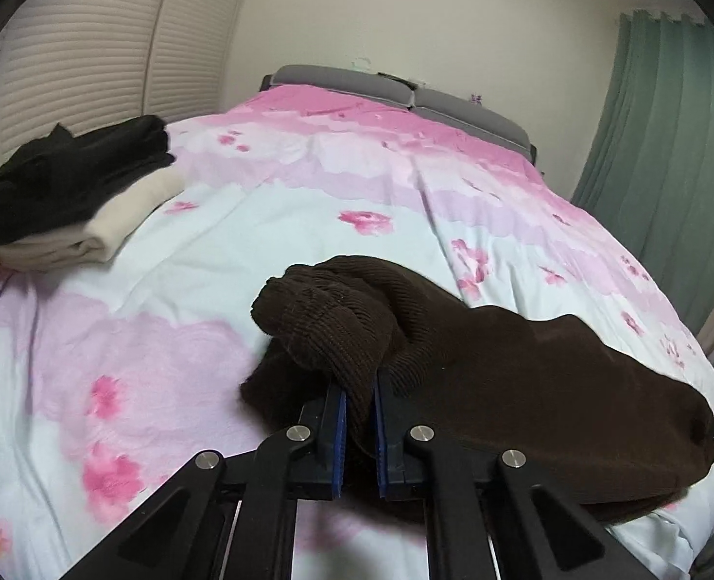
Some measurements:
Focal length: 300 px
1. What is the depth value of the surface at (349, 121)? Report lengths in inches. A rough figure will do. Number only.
43
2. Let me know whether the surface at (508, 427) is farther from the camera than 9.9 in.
No.
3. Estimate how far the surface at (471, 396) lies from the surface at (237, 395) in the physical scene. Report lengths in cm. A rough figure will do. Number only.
14
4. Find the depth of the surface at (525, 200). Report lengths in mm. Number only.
718
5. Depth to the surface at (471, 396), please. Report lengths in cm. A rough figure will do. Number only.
14
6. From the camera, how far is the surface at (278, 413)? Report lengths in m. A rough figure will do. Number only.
0.15
